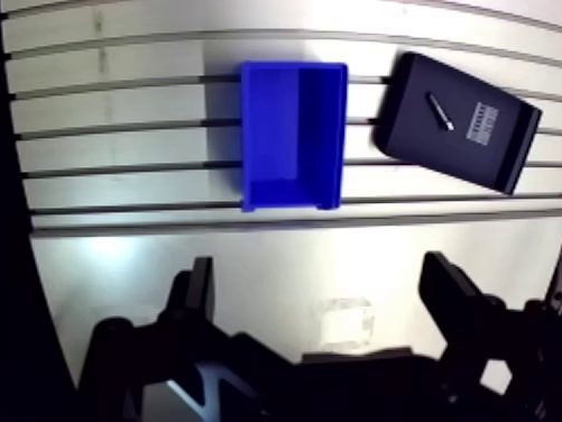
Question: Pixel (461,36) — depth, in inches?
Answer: 18.3in

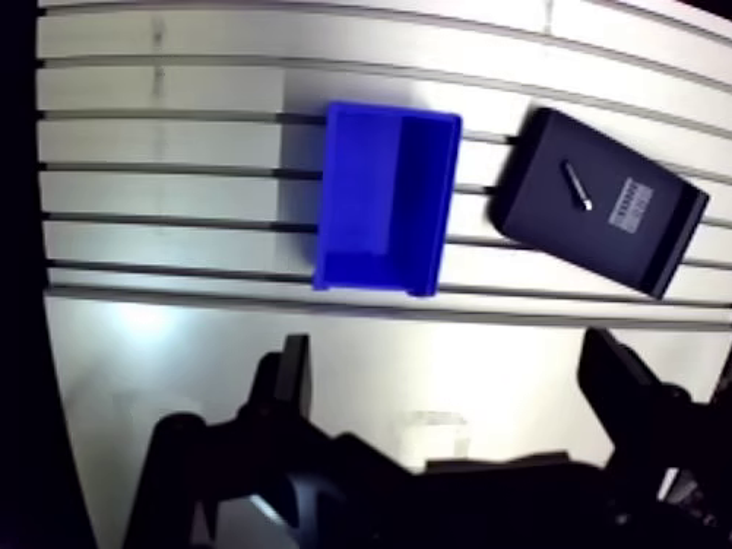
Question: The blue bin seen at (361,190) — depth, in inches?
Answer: 19.7in

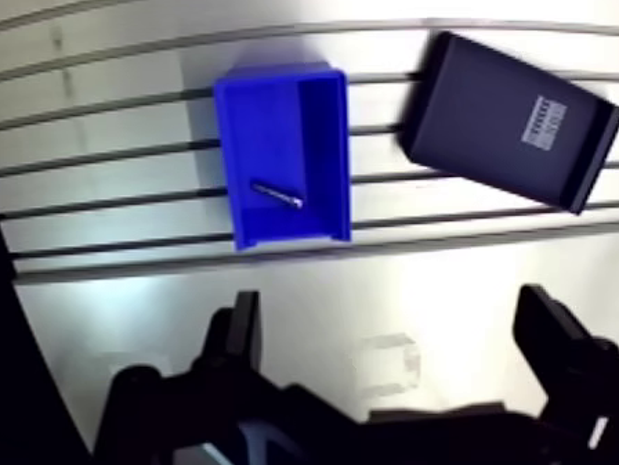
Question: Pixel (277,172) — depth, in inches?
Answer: 20.0in

